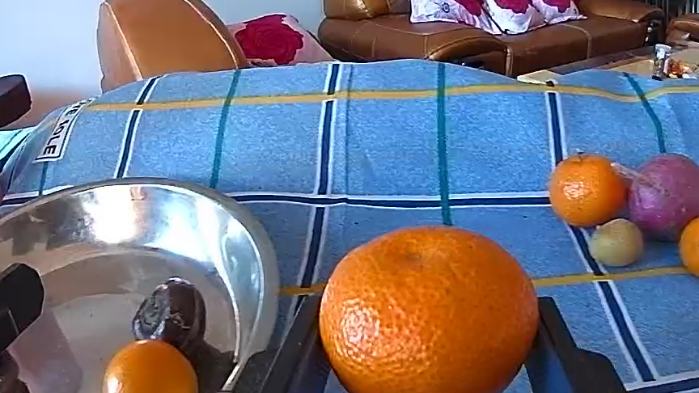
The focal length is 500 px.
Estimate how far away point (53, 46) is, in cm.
175.0
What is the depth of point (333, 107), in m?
0.339
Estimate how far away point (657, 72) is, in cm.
162.5
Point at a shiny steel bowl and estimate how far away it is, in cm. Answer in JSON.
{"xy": [102, 246], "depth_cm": 26.2}
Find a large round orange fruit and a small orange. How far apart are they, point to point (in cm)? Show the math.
Large round orange fruit: pixel (425, 311), depth ≈ 9.2 cm
Small orange: pixel (151, 385), depth ≈ 15.6 cm
Offset across the image ≈ 11.6 cm
Depth offset = 15.6 - 9.2 = 6.4 cm
Straight-line distance = √(offset across the image² + depth offset²) = √(11.6² + 6.4²) = 13.2 cm
